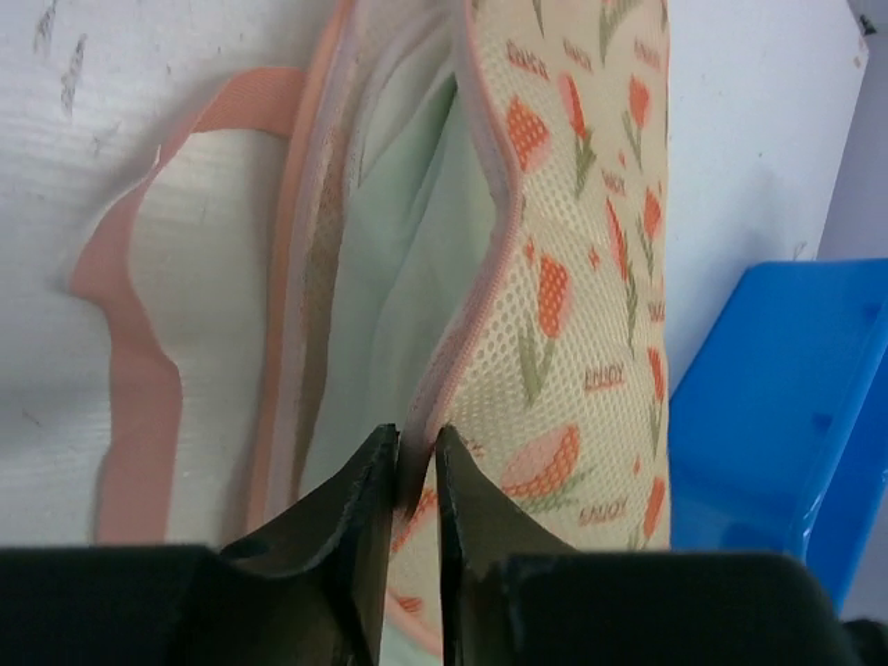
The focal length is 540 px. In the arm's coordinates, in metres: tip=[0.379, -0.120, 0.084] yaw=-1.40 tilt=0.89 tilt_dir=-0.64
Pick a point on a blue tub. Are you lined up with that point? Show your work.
Blue tub: at (779, 422)
Where the gripper would land, going straight down: (308, 368)
Error right in the image ≈ 0.326 m
Error up in the image ≈ -0.098 m
Image right, in the arm's axes = (cos(yaw), sin(yaw)) = (cos(-1.40), sin(-1.40)) = (0.170, -0.985)
Image up, in the arm's axes = (-sin(yaw), cos(yaw)) = (0.985, 0.170)
Move = error right * image right + error up * image up = 0.326 * (0.170, -0.985) + (-0.098) * (0.985, 0.170) = (-0.041, -0.338) m
Target = tip + move = (0.379, -0.120) + (-0.041, -0.338) = (0.338, -0.458) m
Distance to move = sqrt((-0.041)^2 + (-0.338)^2) = 0.340 m
Lined up (within 0.02 m)? 0.340 >= 0.02, so no
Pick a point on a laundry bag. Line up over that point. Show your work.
Laundry bag: at (501, 128)
Where the gripper would land, going straight down: (308, 368)
Error right in the image ≈ 0.027 m
Error up in the image ≈ 0.079 m
Image right, in the arm's axes = (cos(yaw), sin(yaw)) = (cos(-1.40), sin(-1.40)) = (0.170, -0.985)
Image up, in the arm's axes = (-sin(yaw), cos(yaw)) = (0.985, 0.170)
Move = error right * image right + error up * image up = 0.027 * (0.170, -0.985) + 0.079 * (0.985, 0.170) = (0.082, -0.013) m
Target = tip + move = (0.379, -0.120) + (0.082, -0.013) = (0.461, -0.133) m
Distance to move = sqrt(0.082^2 + (-0.013)^2) = 0.083 m
Lined up to begin with (within 0.02 m)? 0.083 >= 0.02, so no
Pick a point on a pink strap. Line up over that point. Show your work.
Pink strap: at (260, 100)
Where the gripper would land, going straight down: (308, 368)
Error right in the image ≈ -0.006 m
Error up in the image ≈ 0.089 m
Image right, in the arm's axes = (cos(yaw), sin(yaw)) = (cos(-1.40), sin(-1.40)) = (0.170, -0.985)
Image up, in the arm's axes = (-sin(yaw), cos(yaw)) = (0.985, 0.170)
Move = error right * image right + error up * image up = -0.006 * (0.170, -0.985) + 0.089 * (0.985, 0.170) = (0.087, 0.021) m
Target = tip + move = (0.379, -0.120) + (0.087, 0.021) = (0.466, -0.099) m
Distance to move = sqrt(0.087^2 + 0.021^2) = 0.089 m
Lined up to begin with (within 0.02 m)? 0.089 >= 0.02, so no
